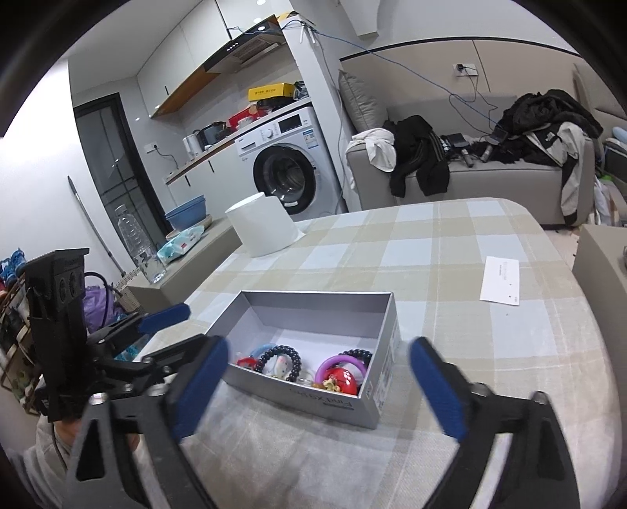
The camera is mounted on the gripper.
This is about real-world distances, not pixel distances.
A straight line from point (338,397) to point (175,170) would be 269.1 cm long.
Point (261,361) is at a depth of 23.4 cm.
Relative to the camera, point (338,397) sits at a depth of 13.3 cm.
